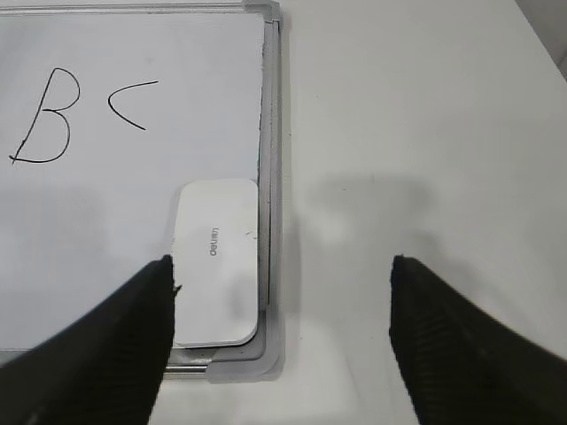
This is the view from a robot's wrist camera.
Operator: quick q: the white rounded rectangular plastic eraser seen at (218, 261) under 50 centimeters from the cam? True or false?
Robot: true
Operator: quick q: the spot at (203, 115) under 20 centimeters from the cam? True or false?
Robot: false
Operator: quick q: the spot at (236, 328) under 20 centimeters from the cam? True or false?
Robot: false
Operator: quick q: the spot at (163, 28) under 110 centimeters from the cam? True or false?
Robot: true
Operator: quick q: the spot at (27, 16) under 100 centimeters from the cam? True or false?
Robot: true
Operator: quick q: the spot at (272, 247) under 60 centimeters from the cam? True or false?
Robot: true
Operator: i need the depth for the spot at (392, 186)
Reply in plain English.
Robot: The camera is separated from the spot at (392, 186) by 40.4 centimeters.
